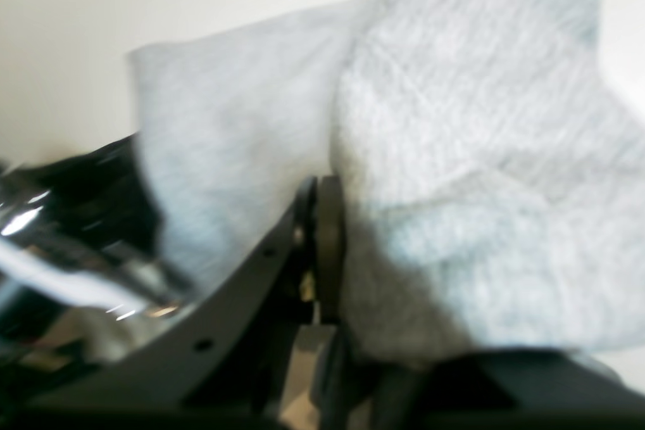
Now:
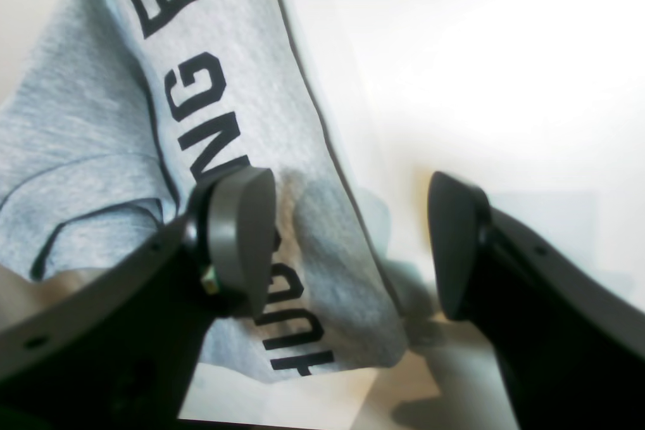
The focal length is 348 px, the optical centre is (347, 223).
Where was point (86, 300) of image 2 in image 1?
on the gripper
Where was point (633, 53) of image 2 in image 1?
out of view
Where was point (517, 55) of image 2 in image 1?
out of view
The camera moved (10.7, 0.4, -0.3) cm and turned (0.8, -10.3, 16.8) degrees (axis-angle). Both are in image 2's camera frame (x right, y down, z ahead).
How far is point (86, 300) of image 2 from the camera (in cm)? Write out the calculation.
Match in image 1: it moves with the camera, so can't triangulate
Depth by eye ~ 6.3 cm
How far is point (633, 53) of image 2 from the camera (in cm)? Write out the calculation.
Match in image 1: out of view, so can't triangulate
Depth by eye ~ 11.9 cm
